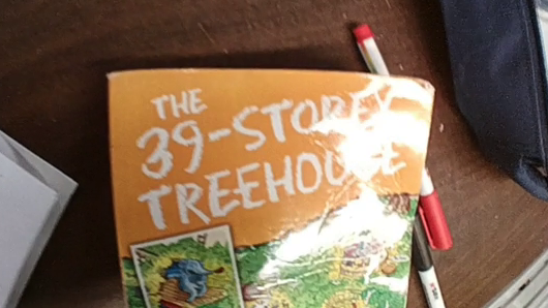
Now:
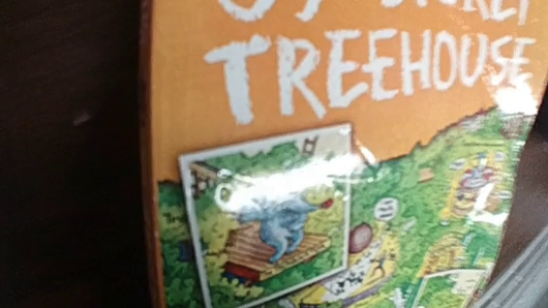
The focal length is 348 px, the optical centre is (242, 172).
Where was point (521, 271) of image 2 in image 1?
[527, 288]
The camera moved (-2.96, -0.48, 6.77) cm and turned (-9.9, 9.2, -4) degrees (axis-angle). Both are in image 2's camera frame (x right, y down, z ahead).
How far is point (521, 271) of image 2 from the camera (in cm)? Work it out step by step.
In image 1: (527, 288)
Lens distortion: too large to triangulate
Depth: about 24.0 cm
